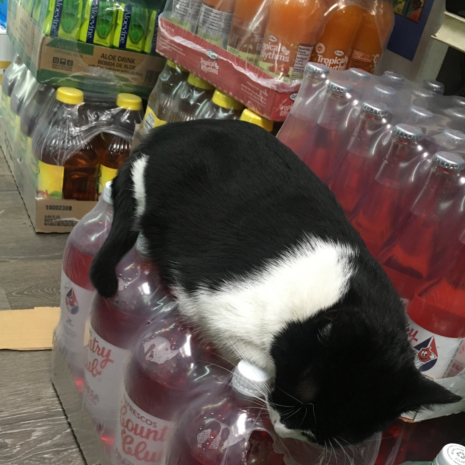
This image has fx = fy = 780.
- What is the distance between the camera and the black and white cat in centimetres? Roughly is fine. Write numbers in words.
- sixty-six centimetres
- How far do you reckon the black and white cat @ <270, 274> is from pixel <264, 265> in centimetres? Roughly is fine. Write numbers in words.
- one centimetre
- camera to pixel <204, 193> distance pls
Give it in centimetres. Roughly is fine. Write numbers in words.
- seventy-one centimetres
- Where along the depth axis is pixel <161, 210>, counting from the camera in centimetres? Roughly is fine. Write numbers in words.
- seventy-three centimetres
